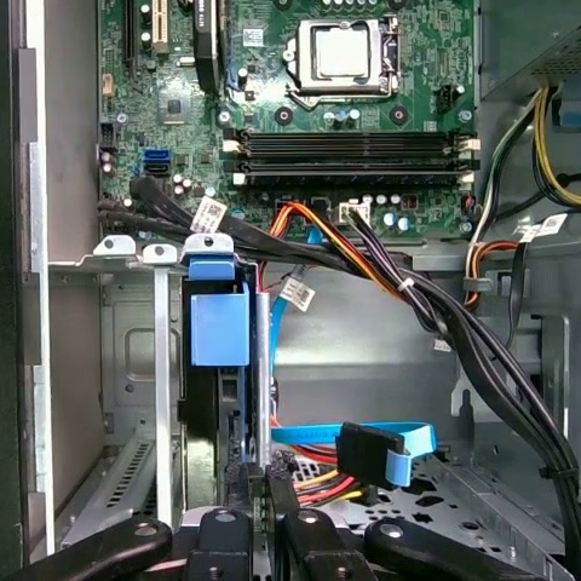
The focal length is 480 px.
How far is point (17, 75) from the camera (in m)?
0.159
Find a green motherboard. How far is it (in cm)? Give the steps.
Location: (154, 108)
Endpoints: (103, 121), (475, 121)
Apparent size = 475 - 103 = 372 px
True size ≈ 24.2 cm
Distance from the camera = focal length * true size / apparent size = 480 * 24.2 / 372 = 31.2 cm
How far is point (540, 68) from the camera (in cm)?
27.4
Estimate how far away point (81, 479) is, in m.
0.259
